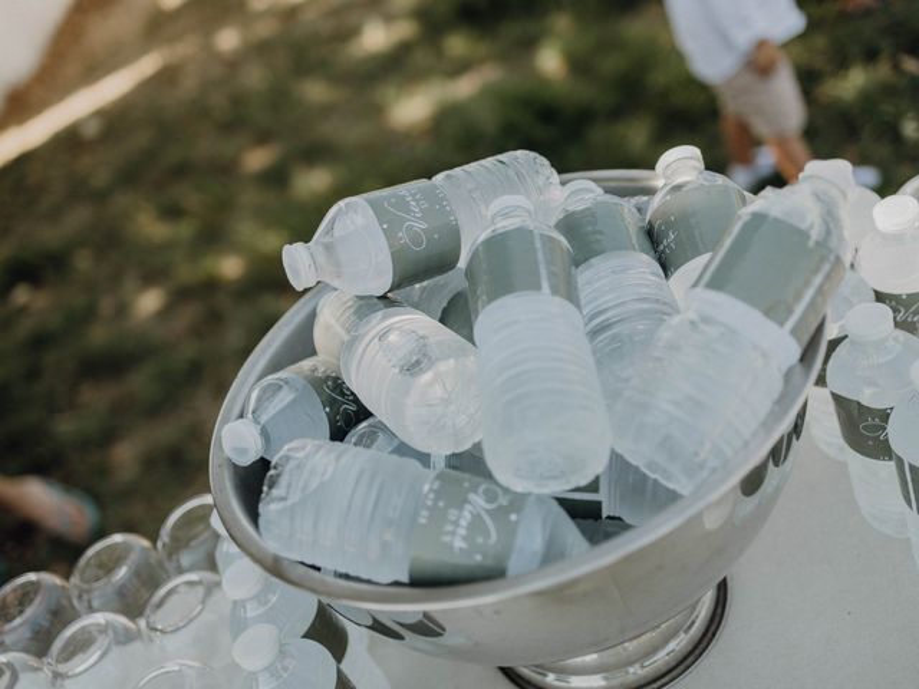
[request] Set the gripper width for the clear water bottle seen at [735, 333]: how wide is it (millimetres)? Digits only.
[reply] 62
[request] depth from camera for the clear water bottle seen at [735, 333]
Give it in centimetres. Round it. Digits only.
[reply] 80
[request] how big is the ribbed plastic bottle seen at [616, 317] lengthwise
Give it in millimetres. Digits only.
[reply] 191
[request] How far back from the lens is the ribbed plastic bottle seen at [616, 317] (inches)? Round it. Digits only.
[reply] 34
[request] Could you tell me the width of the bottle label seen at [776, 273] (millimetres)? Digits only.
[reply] 61
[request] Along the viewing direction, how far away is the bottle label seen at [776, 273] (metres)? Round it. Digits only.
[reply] 0.79
